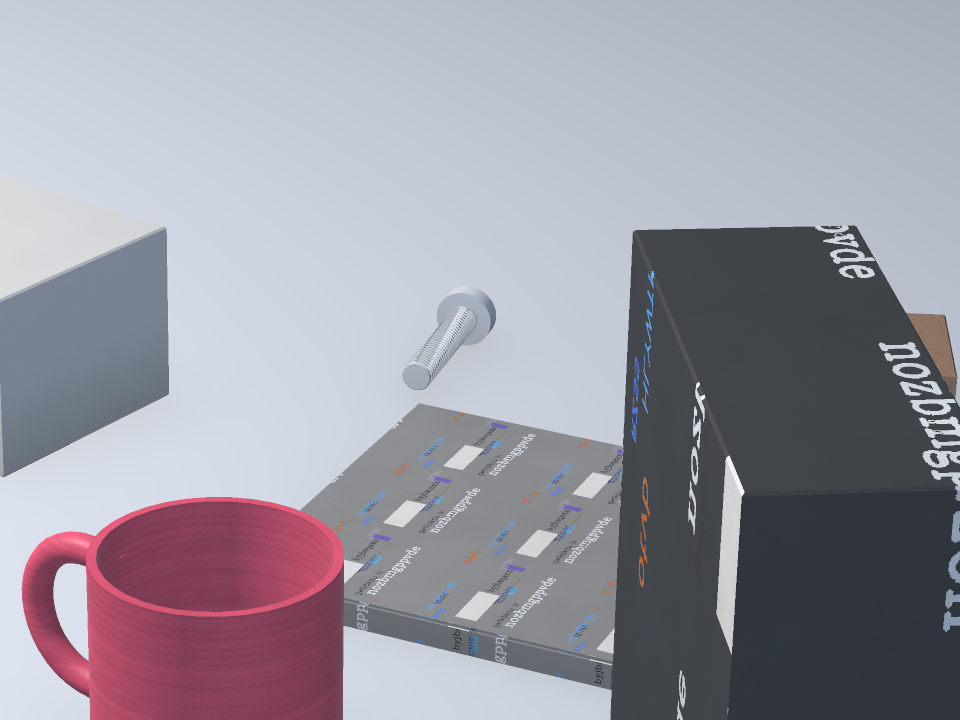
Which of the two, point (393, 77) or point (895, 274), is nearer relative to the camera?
point (895, 274)

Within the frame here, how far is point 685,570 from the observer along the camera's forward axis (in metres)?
0.857

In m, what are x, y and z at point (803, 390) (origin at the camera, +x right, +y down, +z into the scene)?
(0.080, 0.008, 0.832)

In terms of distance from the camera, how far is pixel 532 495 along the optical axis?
47.81 inches

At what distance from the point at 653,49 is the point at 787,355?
2.823 feet

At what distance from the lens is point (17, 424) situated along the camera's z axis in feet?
4.060

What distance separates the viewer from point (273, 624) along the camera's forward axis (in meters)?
0.989

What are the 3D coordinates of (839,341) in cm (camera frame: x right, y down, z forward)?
(9.2, -0.5, 86.0)

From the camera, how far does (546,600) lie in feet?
3.747

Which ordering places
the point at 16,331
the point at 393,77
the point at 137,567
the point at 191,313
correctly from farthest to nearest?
the point at 393,77 → the point at 191,313 → the point at 16,331 → the point at 137,567

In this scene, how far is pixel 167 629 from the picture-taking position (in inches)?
38.83

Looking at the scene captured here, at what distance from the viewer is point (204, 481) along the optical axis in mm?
1241

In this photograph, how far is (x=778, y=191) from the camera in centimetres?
152.3

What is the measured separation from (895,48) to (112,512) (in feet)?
2.089

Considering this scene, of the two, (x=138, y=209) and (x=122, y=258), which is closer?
(x=122, y=258)

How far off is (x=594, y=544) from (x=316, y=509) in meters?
0.101

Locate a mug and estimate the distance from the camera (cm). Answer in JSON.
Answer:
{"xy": [196, 647], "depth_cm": 98.7}

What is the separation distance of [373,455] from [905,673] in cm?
46.0
